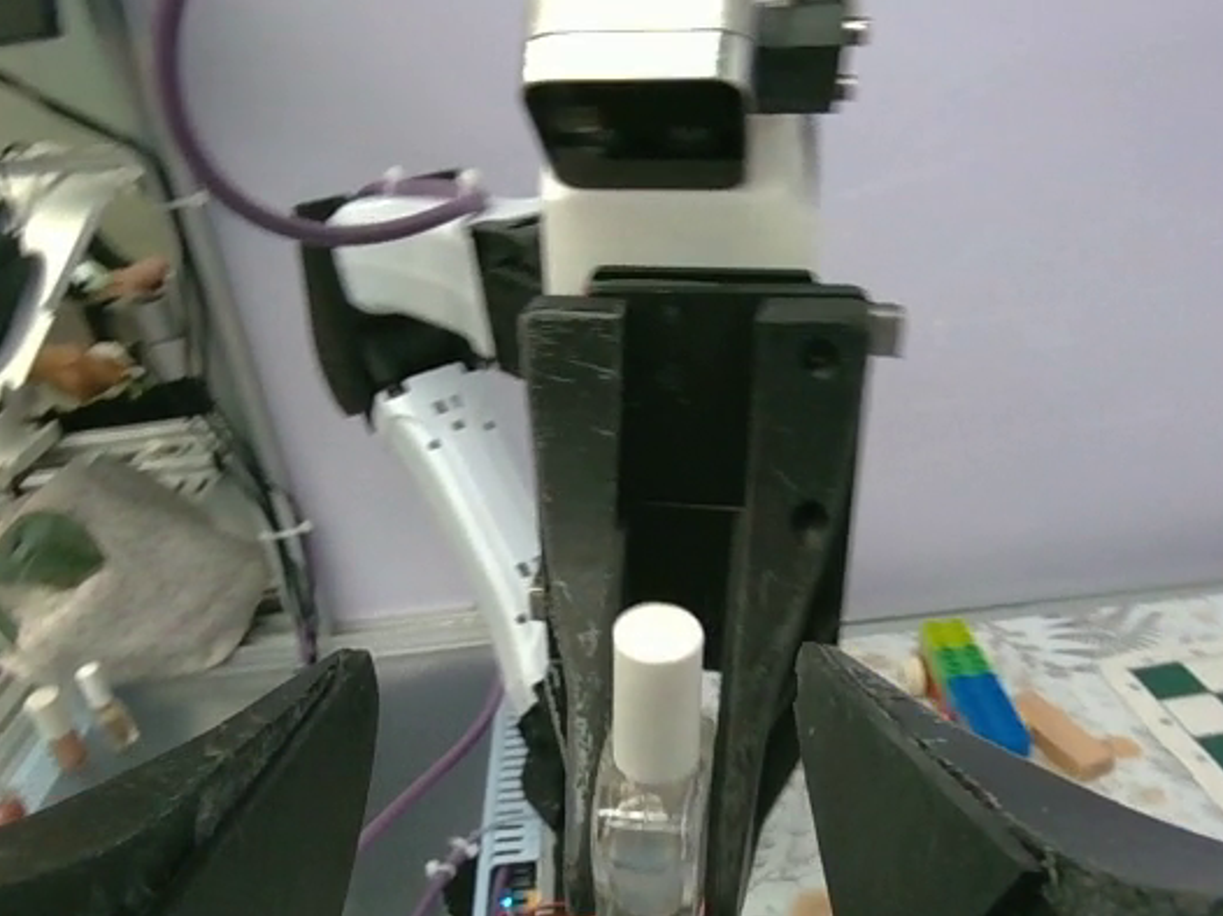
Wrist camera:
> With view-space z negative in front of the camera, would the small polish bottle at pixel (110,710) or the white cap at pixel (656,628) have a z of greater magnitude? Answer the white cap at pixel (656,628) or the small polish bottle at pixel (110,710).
the small polish bottle
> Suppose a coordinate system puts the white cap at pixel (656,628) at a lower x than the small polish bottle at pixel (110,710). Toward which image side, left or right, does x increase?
left
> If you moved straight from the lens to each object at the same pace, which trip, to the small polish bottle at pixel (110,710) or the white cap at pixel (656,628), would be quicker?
the white cap
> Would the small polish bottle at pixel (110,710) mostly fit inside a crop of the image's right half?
no
